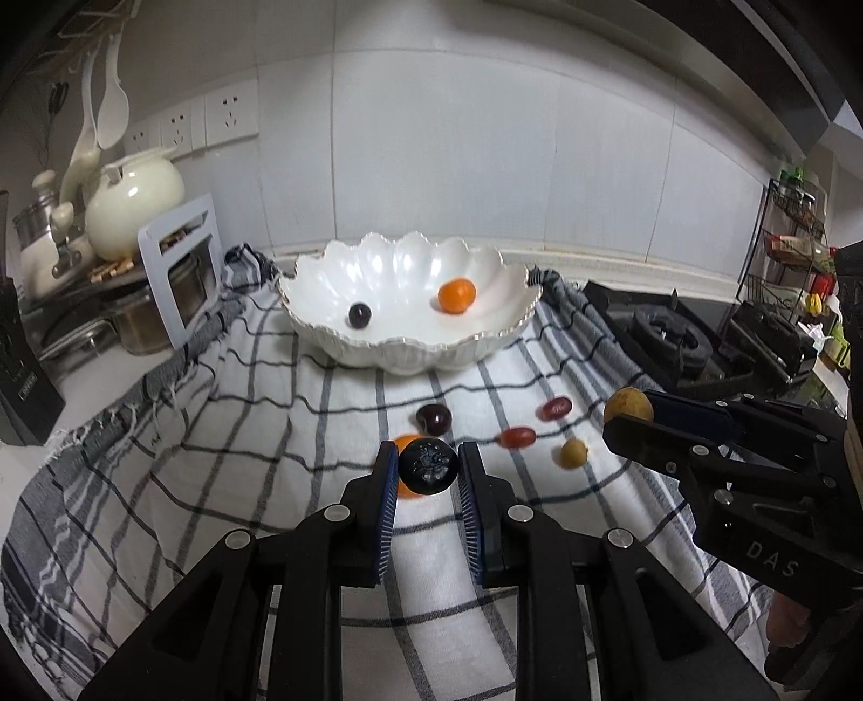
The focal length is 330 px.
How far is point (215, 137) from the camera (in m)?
0.319
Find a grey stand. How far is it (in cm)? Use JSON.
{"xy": [180, 269], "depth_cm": 32.4}
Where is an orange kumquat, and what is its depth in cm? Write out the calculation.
Pixel: (456, 295)
Edge pixels: (440, 305), (475, 287)
Size in pixels = √((475 - 440)² + (305 - 287)²) = 39 px
Actual size ≈ 4.7 cm
Distance = focal length · actual size / size in pixels = 330 · 4.7 / 39 = 39.8 cm
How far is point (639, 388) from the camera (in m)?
0.271
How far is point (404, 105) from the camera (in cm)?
35.2
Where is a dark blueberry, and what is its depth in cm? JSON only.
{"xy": [428, 466], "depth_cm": 11.5}
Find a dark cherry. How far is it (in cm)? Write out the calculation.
Pixel: (432, 419)
Edge pixels: (416, 420), (452, 420)
Size in pixels = 452 - 416 = 36 px
Actual size ≈ 2.9 cm
Distance = focal length · actual size / size in pixels = 330 · 2.9 / 36 = 26.6 cm
